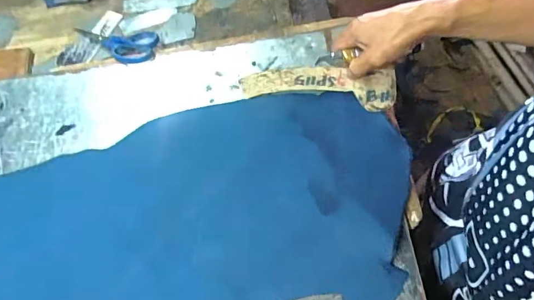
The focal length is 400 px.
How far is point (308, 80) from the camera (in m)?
0.537
